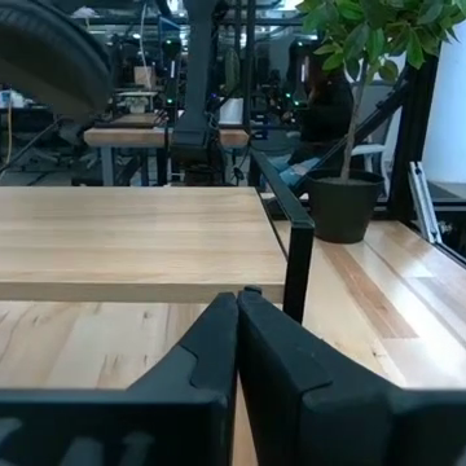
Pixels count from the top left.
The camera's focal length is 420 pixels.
The plant pot at (343, 201) appears at a camera distance of 0.620 metres.
The true width of the plant pot at (343, 201) is 0.094 metres.
